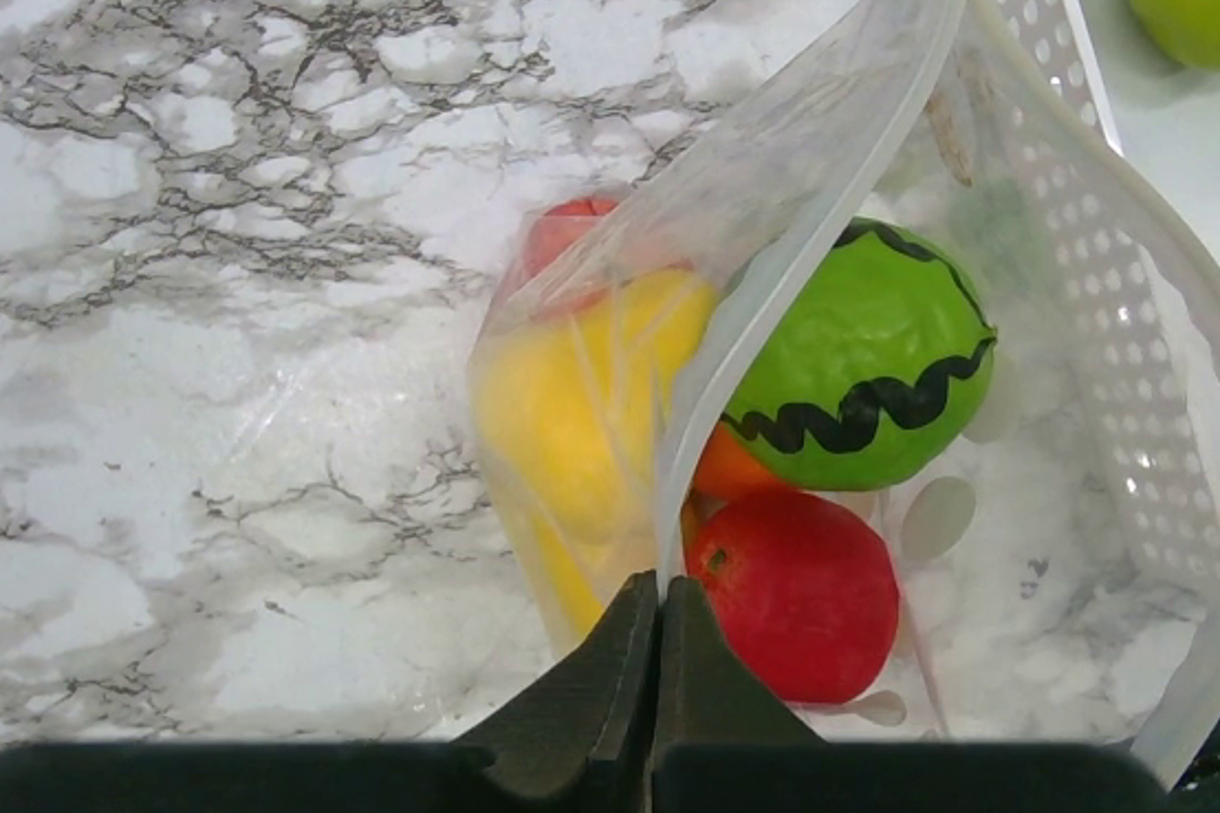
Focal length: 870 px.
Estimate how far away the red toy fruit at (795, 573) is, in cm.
28.7
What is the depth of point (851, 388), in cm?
22.3
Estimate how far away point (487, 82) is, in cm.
34.7
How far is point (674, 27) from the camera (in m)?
0.35
